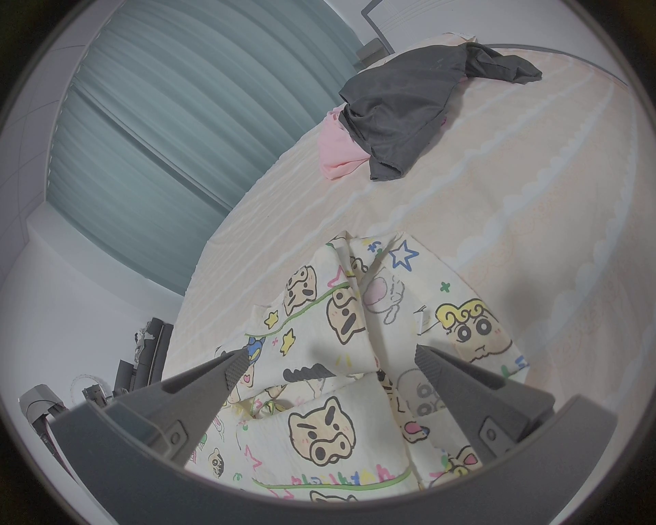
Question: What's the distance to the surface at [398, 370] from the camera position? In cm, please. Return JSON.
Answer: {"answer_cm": 10.1}

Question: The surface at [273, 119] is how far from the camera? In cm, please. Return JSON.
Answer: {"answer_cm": 104.3}

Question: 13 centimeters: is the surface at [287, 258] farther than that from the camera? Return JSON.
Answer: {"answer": true}

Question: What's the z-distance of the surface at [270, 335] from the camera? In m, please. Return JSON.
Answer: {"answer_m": 0.171}

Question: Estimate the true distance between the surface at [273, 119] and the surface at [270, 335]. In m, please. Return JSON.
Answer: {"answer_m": 1.460}

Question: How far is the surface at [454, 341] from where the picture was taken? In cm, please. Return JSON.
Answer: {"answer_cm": 8.7}

